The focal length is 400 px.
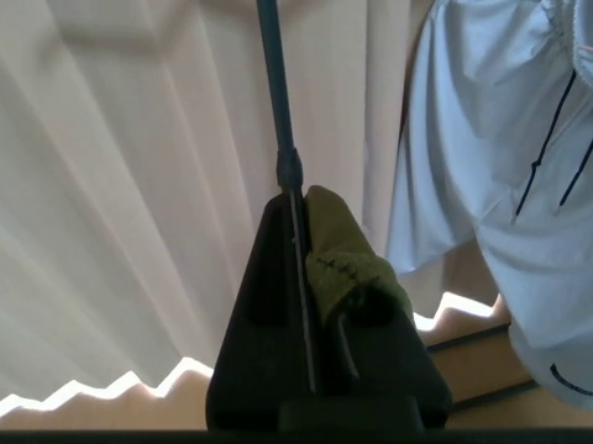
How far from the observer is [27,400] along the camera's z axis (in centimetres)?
112.4

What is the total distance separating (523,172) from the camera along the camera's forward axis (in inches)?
25.11

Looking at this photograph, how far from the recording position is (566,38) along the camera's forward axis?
506 millimetres

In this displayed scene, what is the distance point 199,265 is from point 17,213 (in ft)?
1.161

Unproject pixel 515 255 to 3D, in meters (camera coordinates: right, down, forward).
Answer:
(0.373, 0.057, 0.719)

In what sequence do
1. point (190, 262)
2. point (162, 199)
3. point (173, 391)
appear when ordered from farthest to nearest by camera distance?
point (173, 391) > point (190, 262) > point (162, 199)

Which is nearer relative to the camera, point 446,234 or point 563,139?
point 563,139

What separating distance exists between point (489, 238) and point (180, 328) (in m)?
0.755

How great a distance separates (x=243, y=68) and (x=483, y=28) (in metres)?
0.329

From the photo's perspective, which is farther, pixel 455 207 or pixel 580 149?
pixel 455 207

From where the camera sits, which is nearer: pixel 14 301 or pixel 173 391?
pixel 14 301

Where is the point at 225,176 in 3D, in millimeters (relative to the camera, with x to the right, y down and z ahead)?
(-131, -83, 728)

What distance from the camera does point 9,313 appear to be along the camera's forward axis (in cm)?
83.0

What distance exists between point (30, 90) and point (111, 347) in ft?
2.190

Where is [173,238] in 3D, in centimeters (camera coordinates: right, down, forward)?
(-24.1, 3.1, 77.4)

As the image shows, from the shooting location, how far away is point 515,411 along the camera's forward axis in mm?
1060

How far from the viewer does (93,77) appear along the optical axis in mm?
522

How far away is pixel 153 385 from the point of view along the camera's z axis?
118.0 centimetres

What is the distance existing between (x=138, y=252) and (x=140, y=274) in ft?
0.326

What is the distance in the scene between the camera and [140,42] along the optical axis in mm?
546

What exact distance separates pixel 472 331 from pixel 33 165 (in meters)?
1.167

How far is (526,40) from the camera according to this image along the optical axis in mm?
530

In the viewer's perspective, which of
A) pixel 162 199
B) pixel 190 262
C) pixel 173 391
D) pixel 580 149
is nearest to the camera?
pixel 580 149
